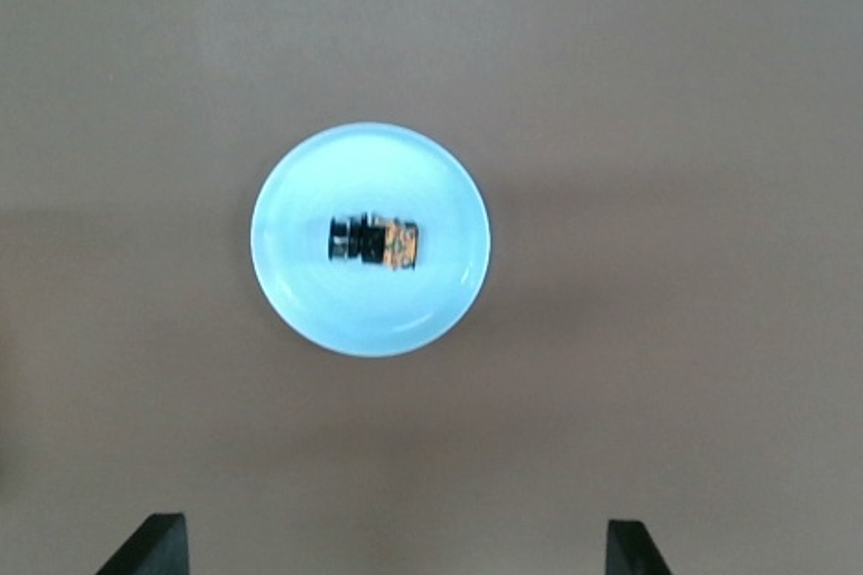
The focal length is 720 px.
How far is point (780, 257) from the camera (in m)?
0.597
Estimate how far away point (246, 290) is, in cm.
57.7
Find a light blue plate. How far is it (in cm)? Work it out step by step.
Pixel: (358, 310)
Endpoints: (251, 240), (489, 240)
Size in the image = 489 − 251 = 238 px
True size ≈ 18.5 cm
Depth = focal length × true size ÷ size in the image = 720 × 18.5 ÷ 238 = 56.0 cm
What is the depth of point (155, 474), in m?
0.617
